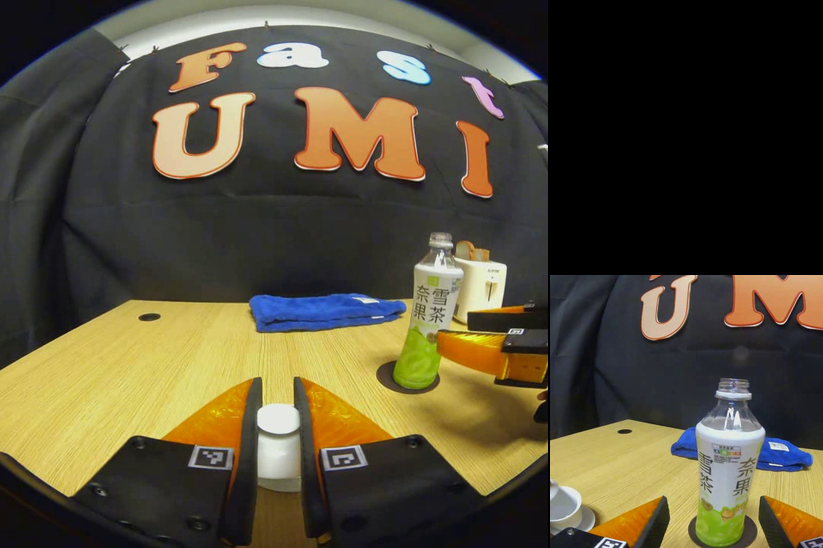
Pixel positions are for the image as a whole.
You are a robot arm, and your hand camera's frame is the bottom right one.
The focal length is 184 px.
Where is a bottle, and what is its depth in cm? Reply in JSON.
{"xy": [728, 468], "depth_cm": 12.7}
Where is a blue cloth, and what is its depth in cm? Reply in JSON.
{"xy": [782, 454], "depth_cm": 38.2}
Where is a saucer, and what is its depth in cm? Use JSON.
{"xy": [587, 523], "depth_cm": 16.4}
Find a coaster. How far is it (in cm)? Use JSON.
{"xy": [750, 537], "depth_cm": 18.4}
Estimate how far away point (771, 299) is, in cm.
37.8
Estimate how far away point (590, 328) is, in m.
0.729
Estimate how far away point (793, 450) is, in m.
0.396
